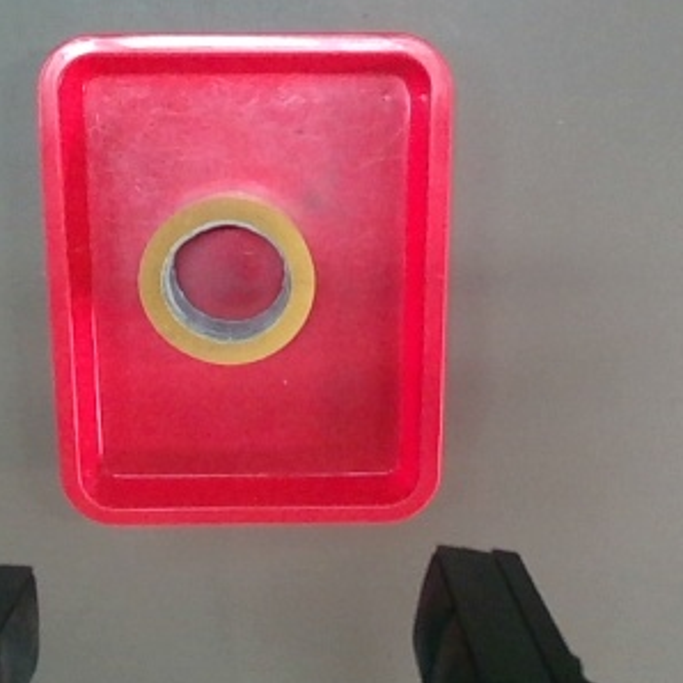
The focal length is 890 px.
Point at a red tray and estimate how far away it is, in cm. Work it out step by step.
Pixel: (246, 186)
Endpoints: (244, 38), (249, 522)
Size in the image = √((249 − 244)² + (522 − 38)²) = 484 px
Actual size ≈ 32.7 cm
Depth = focal length × actual size ÷ size in the image = 890 × 32.7 ÷ 484 = 60.1 cm
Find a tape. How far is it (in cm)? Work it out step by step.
Pixel: (216, 340)
Endpoints: (138, 279), (315, 279)
Size in the image = 315 − 138 = 177 px
Actual size ≈ 11.4 cm
Depth = focal length × actual size ÷ size in the image = 890 × 11.4 ÷ 177 = 57.3 cm
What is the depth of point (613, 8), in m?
0.58
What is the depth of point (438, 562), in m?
0.23
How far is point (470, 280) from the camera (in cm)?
62.1
